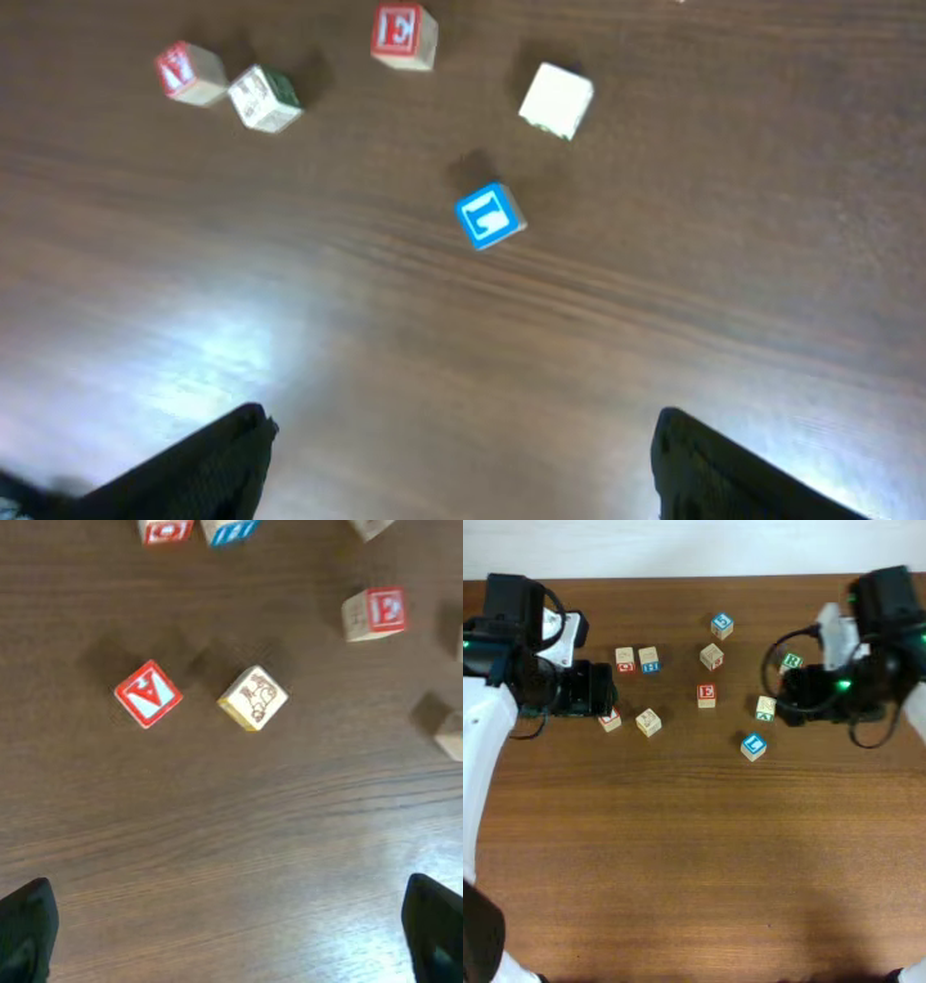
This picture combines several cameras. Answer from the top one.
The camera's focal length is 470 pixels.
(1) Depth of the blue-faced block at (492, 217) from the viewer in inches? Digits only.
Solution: 10.8
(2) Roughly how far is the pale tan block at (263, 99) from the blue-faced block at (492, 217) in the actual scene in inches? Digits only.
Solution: 6.9
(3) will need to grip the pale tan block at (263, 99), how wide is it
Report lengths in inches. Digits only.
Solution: 1.7
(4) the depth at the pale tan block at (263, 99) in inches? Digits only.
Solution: 12.3
